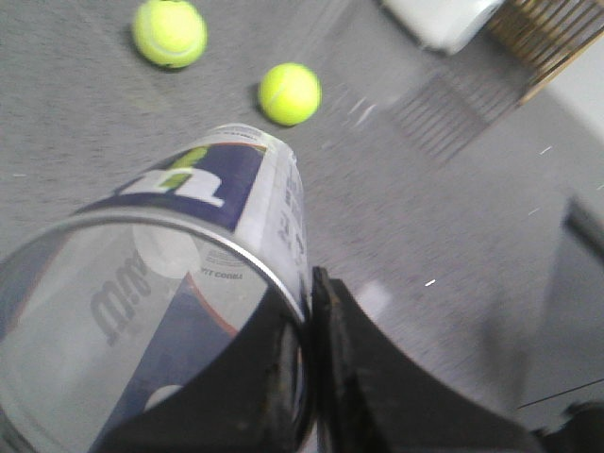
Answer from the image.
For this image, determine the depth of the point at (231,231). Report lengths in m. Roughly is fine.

approximately 0.10 m

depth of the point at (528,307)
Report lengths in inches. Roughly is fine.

approximately 23 in

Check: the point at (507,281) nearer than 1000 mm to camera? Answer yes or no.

yes

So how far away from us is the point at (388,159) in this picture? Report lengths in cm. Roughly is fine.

approximately 61 cm

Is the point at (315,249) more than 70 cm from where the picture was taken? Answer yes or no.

no

